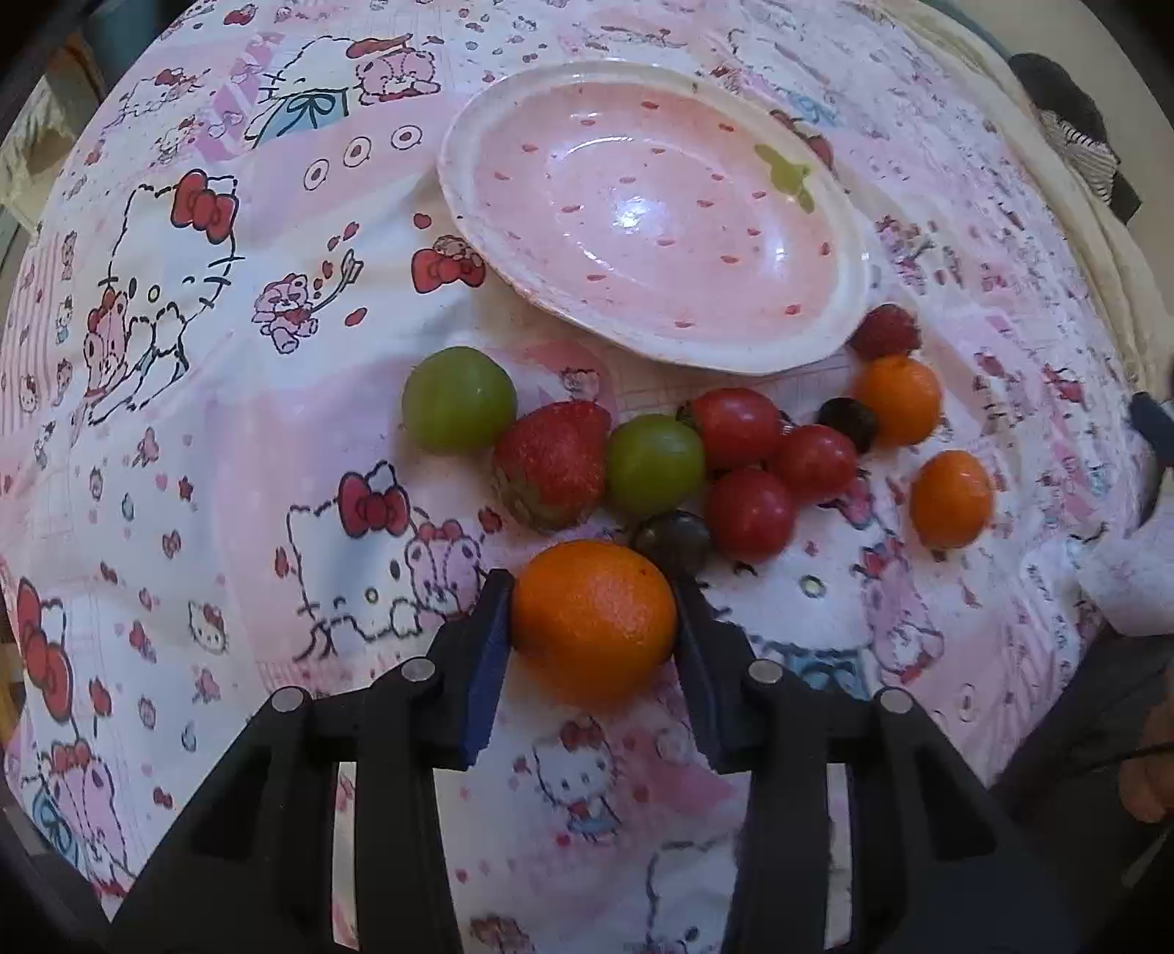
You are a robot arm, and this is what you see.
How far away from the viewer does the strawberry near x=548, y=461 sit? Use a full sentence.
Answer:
The camera sees the strawberry near x=548, y=461 at a depth of 12cm.
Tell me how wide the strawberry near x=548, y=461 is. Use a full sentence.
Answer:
Measured across, the strawberry near x=548, y=461 comes to 3cm.
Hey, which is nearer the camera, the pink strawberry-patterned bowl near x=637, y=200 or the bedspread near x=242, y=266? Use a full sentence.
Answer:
Of the two, the pink strawberry-patterned bowl near x=637, y=200 and the bedspread near x=242, y=266, the one nearest the camera is the bedspread.
